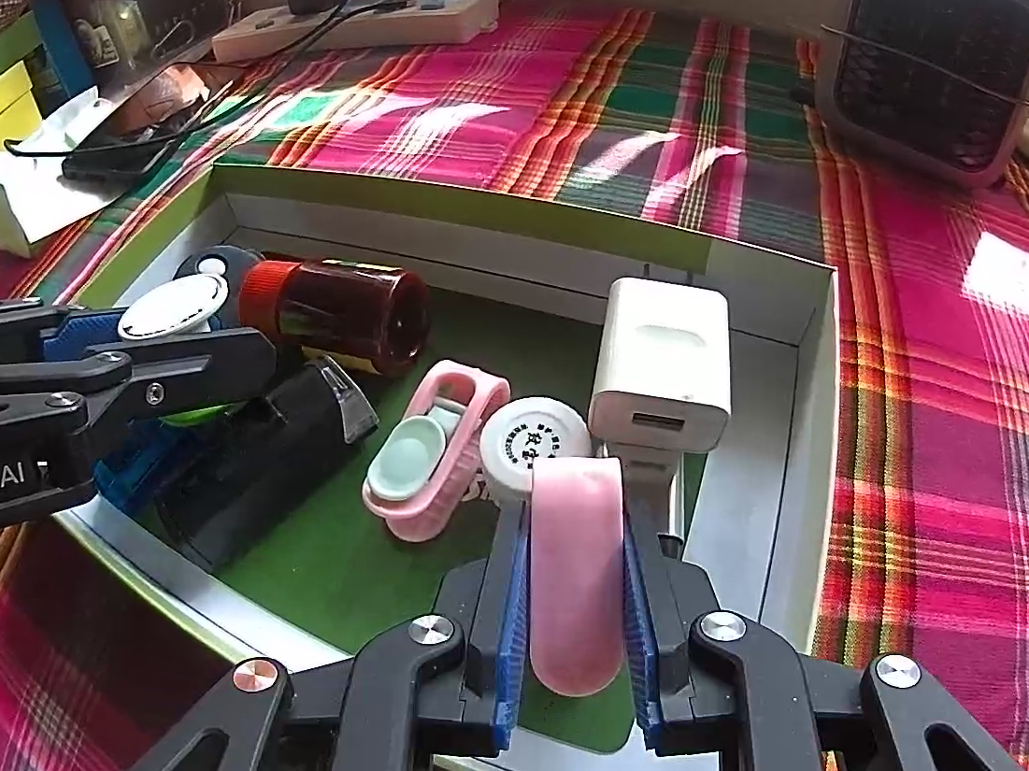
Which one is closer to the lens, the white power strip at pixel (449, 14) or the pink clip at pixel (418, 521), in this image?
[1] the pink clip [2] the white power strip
[1]
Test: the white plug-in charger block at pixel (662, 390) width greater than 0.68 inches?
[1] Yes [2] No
[1]
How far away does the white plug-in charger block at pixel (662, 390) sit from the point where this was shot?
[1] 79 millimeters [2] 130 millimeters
[2]
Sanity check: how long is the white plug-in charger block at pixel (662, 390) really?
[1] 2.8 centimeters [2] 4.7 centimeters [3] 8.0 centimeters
[2]
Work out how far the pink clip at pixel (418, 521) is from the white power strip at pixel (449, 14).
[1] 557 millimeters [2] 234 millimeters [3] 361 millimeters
[3]
